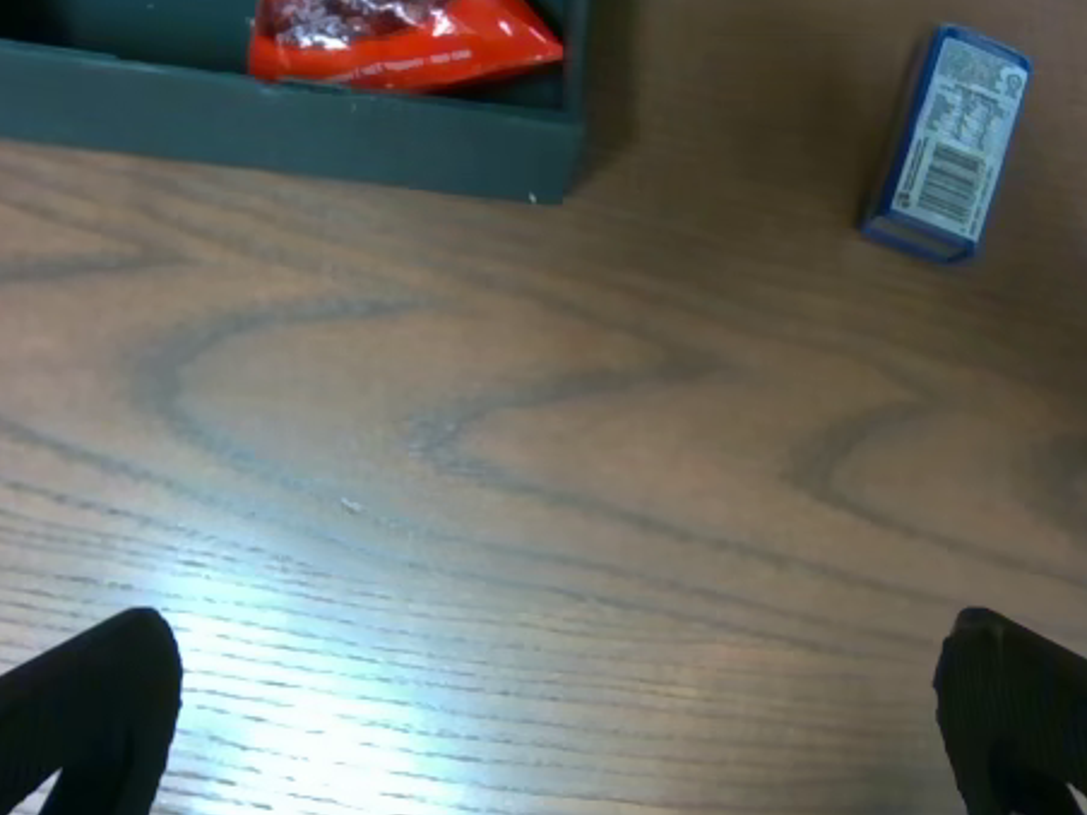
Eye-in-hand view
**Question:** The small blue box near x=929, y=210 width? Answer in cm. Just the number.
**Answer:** 4.0

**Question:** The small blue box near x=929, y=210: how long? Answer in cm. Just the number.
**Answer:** 7.9

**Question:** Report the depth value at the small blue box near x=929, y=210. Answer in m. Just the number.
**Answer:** 0.274

